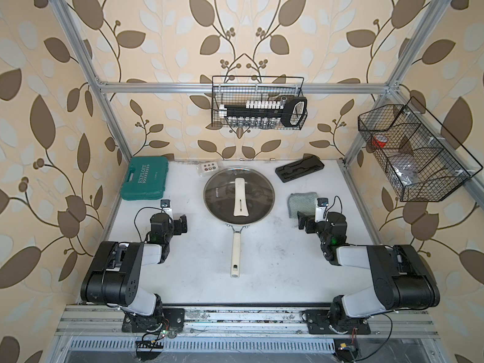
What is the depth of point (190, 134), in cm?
113.7
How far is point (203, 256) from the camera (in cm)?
90.4
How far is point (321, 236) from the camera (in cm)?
79.5
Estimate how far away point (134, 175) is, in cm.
111.1
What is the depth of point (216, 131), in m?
1.122
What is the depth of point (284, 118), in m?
0.865
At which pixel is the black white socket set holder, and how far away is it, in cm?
(253, 114), 86.9 cm
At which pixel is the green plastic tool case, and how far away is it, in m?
(147, 176), 1.092 m
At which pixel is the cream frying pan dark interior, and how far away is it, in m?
(237, 223), 0.880 m
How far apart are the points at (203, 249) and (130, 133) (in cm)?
67.9
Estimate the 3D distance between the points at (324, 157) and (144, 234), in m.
1.006
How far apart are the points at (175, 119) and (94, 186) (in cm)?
46.1
